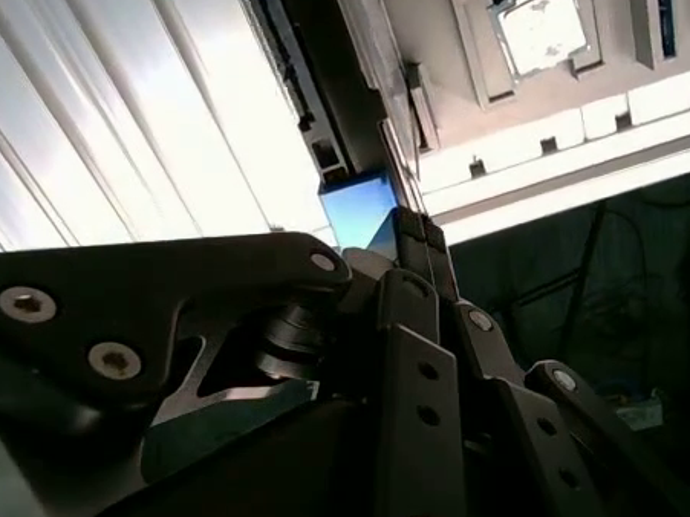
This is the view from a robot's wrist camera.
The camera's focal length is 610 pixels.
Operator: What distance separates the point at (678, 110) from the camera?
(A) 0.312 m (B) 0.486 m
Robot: A
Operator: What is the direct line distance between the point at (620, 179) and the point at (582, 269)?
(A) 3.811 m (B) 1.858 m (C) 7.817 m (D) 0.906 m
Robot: D
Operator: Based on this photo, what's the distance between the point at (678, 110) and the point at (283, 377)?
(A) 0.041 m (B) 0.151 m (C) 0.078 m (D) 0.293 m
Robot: D
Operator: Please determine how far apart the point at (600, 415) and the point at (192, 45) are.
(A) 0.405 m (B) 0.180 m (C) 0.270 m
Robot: C
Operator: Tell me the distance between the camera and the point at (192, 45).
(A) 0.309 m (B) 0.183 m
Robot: A
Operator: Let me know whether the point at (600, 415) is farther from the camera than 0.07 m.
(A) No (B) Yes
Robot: B
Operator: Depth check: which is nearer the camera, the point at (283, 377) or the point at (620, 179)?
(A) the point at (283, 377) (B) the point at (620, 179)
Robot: A
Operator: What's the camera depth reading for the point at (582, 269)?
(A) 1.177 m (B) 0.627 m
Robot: A
